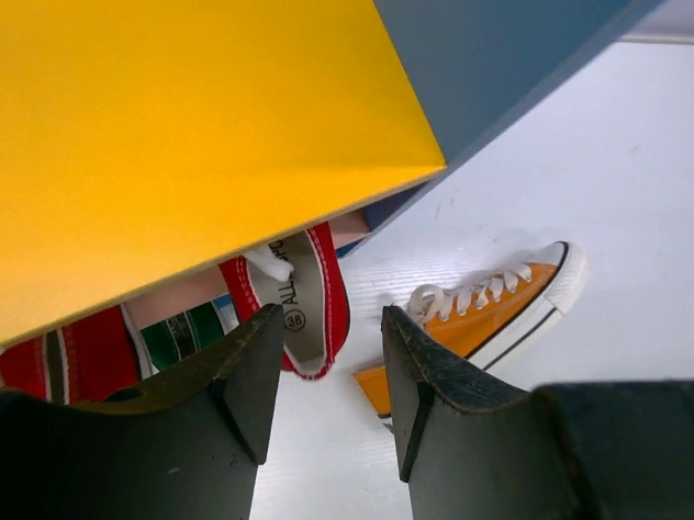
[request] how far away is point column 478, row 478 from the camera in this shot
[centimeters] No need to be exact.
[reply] About 5 cm.
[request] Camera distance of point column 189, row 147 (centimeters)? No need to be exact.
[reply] About 14 cm.
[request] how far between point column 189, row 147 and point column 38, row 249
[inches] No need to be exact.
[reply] About 2 in.
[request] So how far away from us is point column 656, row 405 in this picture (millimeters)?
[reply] About 33 mm.
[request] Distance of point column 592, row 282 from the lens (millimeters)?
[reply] About 469 mm.
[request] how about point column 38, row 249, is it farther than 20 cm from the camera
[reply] No.
